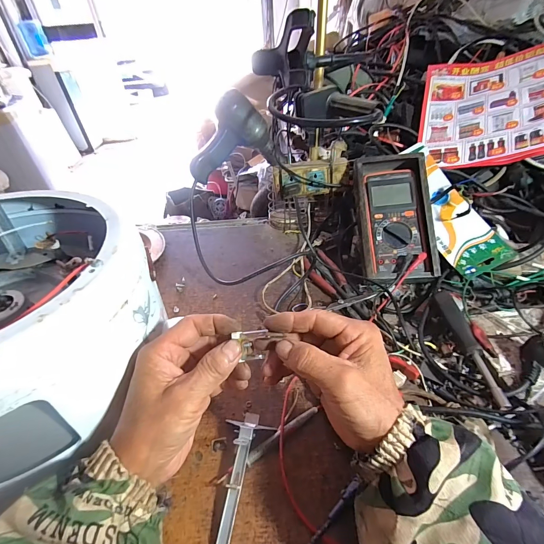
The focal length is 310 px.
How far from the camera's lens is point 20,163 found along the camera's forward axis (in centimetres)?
183.6

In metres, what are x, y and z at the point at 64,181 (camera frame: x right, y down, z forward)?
(-1.602, -0.698, 2.392)

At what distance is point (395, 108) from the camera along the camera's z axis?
66.0 cm

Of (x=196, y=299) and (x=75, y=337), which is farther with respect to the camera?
(x=196, y=299)

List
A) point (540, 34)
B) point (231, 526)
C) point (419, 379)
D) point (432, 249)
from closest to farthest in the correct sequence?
point (231, 526)
point (419, 379)
point (432, 249)
point (540, 34)

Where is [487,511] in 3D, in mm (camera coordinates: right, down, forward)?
(139, 154, 200)

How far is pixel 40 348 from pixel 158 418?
0.089m

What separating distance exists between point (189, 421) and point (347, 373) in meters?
0.121

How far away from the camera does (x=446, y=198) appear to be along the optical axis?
53.4 cm

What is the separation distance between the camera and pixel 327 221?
24.66 inches

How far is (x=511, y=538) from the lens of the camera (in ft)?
0.638

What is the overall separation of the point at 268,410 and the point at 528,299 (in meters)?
0.423

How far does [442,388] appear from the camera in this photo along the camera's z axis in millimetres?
370

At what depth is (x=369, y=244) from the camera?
0.479 meters

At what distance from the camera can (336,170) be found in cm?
53.7

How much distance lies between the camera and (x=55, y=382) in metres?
0.207

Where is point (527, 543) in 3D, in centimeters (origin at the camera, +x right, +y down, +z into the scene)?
(15.9, 16.9, 19.3)

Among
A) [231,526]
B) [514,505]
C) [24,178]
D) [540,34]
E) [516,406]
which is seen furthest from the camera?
[24,178]

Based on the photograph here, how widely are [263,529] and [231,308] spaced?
27.2 cm

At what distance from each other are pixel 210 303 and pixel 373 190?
1.056ft

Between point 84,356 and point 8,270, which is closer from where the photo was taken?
point 84,356

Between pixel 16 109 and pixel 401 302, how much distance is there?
2.629 metres

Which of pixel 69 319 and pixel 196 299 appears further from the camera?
pixel 196 299
